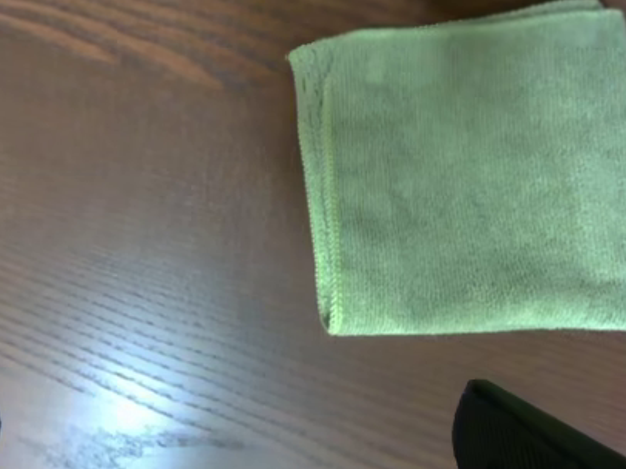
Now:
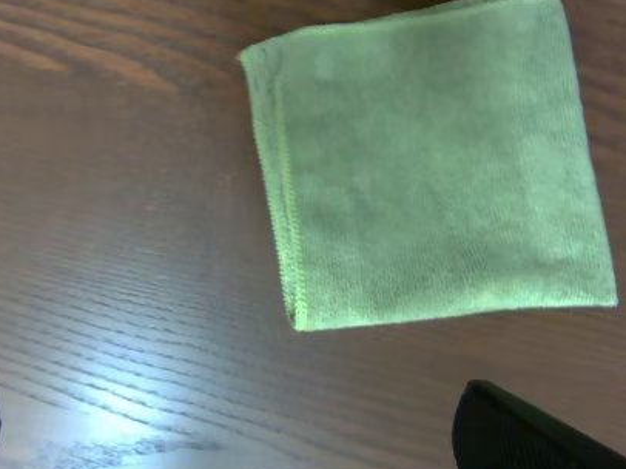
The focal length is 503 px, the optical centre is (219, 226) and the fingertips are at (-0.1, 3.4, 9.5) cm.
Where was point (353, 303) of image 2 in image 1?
[390, 310]
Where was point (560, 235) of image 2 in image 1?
[608, 256]
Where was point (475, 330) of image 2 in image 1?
[511, 347]
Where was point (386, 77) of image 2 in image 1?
[437, 85]
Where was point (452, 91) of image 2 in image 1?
[504, 103]
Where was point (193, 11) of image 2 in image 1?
[244, 9]
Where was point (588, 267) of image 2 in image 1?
out of view
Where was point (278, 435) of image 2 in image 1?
[301, 439]
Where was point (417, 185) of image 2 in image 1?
[461, 196]
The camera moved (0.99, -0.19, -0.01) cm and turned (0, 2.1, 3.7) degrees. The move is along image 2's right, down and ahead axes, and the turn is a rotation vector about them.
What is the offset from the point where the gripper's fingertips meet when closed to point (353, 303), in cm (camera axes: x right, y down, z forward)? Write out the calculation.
Match in image 1: (390, 310)
Lens distortion: small
Without the rotation = (390, 310) rotated by (0, -2.1, -3.7) degrees = (375, 299)
Parallax in x = 375 - 353 = 22 px
Pixels from centre = 375 - 219 = 156 px
Depth = (focal length · move right - pixels from centre · move ahead) / parallax = (503 · 0.99 - 156 · (-0.01)) / 22 = (497.97 - (-1.56)) / 22 = 499.53 / 22 = 22.7 cm
Right of the camera = (x - centre x) · depth / focal length = (353 - 219) · 22.7 / 503 = 6.0 cm
Down from the camera = (y - centre y) · depth / focal length = (303 - 226) · 22.7 / 503 = 3.5 cm
From the fingertips = (right, down, depth) - fingertips = (6.0, 3.5, 22.7) - (-0.1, 3.4, 9.5) = (6.1, 0.1, 13.2) cm
Between the fingers? no
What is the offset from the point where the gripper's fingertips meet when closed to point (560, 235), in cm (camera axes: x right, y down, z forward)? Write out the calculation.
Match in image 1: (608, 256)
Lens distortion: small, but the point shifts too little to triangulate reliably
Depth ≈ 22.8 cm
Right of the camera ≈ 15.7 cm
Down from the camera ≈ 0.4 cm
From the fingertips = (right, down, depth) - fingertips = (15.7, 0.4, 22.8) - (-0.1, 3.4, 9.5) = (15.8, -3.0, 13.3) cm
Between the fingers? no
